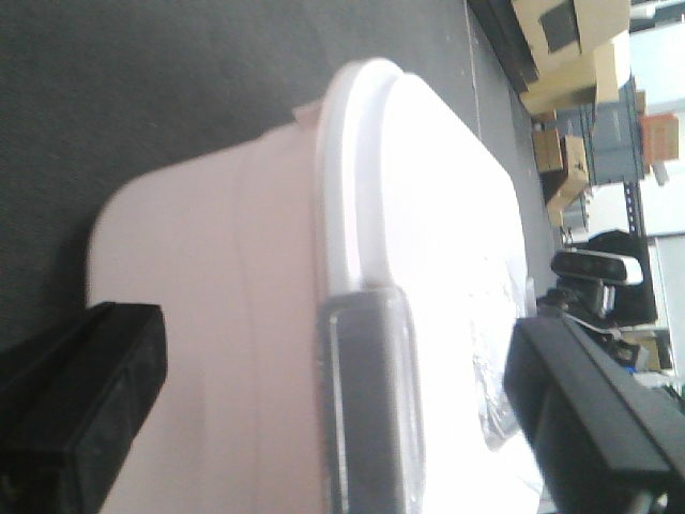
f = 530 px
depth diff the spot at pixel (49, 25) - the grey lid latch at (369, 406) (inches): 4.0
depth order the spot at pixel (117, 36) vs the spot at pixel (328, 134) - farther: spot at pixel (117, 36)
closer to camera (the spot at pixel (280, 496) vs the spot at pixel (611, 433)): spot at pixel (611, 433)
depth of the spot at pixel (411, 397) (inches): 5.1
the spot at pixel (297, 421) depth value (inches): 5.4
spatial distance the spot at pixel (328, 134) to the spot at pixel (280, 496) (inches): 3.7
